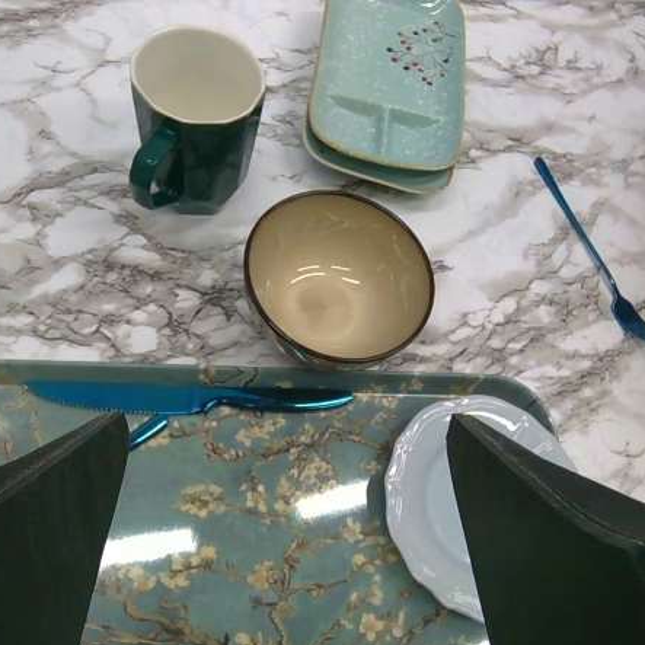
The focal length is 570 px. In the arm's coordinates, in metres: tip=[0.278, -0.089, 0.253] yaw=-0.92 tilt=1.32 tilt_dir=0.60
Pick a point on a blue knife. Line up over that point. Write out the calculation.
Blue knife: pixel (140, 399)
Going straight down, the gripper lands at: (226, 543)
Error right in the image: about -0.062 m
Error up in the image: about 0.089 m
Image right, in the arm's axes = (cos(yaw), sin(yaw)) = (cos(-0.92), sin(-0.92)) = (0.606, -0.796)
Image up, in the arm's axes = (-sin(yaw), cos(yaw)) = (0.796, 0.606)
Move = error right * image right + error up * image up = -0.062 * (0.606, -0.796) + 0.089 * (0.796, 0.606) = (0.033, 0.103) m
Target = tip + move = (0.278, -0.089) + (0.033, 0.103) = (0.311, 0.014) m
Length of the move = sqrt(0.033^2 + 0.103^2) = 0.108 m
Lined up before the move (within 0.02 m)? 0.108 >= 0.02, so no
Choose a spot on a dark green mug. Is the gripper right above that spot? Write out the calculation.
Dark green mug: pixel (198, 79)
Going straight down, the gripper lands at: (226, 543)
Error right in the image: about -0.042 m
Error up in the image: about 0.268 m
Image right, in the arm's axes = (cos(yaw), sin(yaw)) = (cos(-0.92), sin(-0.92)) = (0.606, -0.796)
Image up, in the arm's axes = (-sin(yaw), cos(yaw)) = (0.796, 0.606)
Move = error right * image right + error up * image up = -0.042 * (0.606, -0.796) + 0.268 * (0.796, 0.606) = (0.188, 0.196) m
Target = tip + move = (0.278, -0.089) + (0.188, 0.196) = (0.466, 0.107) m
Length of the move = sqrt(0.188^2 + 0.196^2) = 0.272 m
Lined up (within 0.02 m)? 0.272 >= 0.02, so no
